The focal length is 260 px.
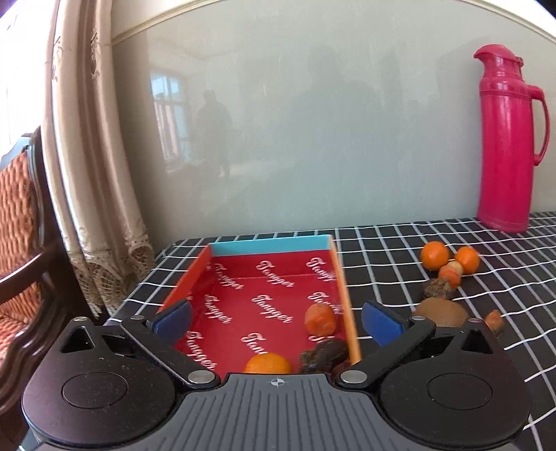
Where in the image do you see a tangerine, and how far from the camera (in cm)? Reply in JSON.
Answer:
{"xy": [268, 363], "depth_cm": 18.3}

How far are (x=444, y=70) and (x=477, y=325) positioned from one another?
22.18 inches

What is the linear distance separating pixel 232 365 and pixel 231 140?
0.432 metres

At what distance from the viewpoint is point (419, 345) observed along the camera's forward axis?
2.91 inches

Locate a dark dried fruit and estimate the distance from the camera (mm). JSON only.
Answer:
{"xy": [325, 355], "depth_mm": 175}

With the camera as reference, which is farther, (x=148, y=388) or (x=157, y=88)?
(x=157, y=88)

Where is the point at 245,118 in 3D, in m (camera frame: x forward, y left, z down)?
(0.483, 0.065, -0.245)

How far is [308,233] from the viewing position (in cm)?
49.2

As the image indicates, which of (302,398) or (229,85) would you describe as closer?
(302,398)

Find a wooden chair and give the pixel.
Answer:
(24, 215)

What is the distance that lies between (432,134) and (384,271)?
329 mm

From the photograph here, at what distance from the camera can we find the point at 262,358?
187 mm

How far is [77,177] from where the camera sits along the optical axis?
409 millimetres

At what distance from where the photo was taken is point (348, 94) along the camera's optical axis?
0.438 metres

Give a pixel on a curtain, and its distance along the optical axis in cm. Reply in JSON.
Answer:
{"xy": [101, 167], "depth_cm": 46.2}

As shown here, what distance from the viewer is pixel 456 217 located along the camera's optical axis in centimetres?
49.4

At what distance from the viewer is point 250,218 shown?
565 mm

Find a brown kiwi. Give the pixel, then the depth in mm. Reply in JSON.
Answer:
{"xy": [440, 313], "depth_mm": 190}

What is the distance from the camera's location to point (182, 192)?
1.839ft

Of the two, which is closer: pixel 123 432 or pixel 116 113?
pixel 123 432

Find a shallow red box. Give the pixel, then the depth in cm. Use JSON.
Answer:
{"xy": [264, 291], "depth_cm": 33.2}

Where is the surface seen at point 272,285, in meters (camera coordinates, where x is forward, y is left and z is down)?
(0.345, 0.006, 0.062)

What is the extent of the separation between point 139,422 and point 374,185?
53.7 centimetres
